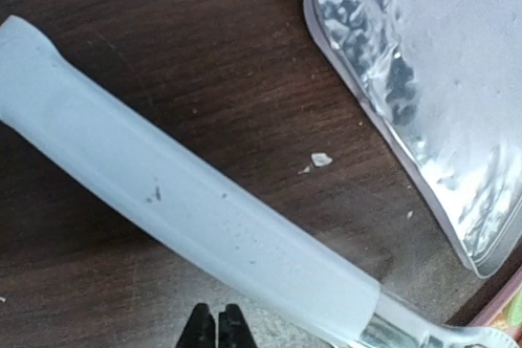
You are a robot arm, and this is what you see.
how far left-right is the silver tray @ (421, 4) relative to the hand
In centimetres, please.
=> right: 8.6 centimetres
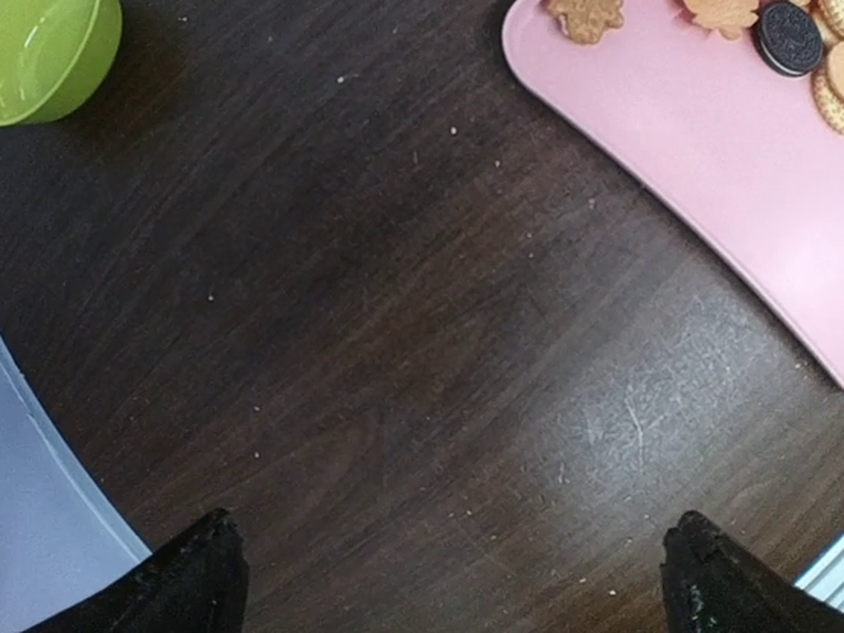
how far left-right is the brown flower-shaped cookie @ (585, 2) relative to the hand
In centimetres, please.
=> right: 6.6 centimetres
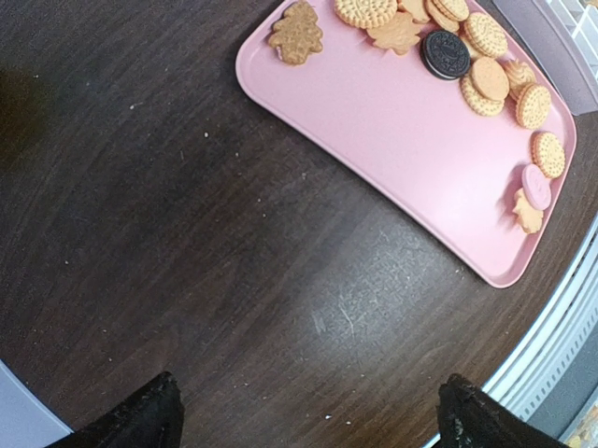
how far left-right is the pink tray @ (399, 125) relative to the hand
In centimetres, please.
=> right: 6.8 centimetres
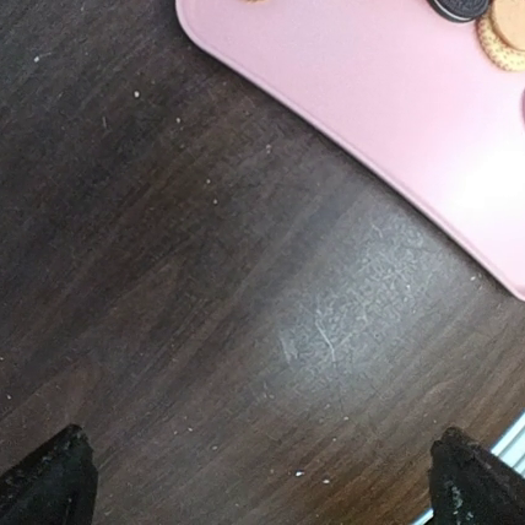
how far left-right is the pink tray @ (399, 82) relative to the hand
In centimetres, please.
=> right: 7.8 centimetres
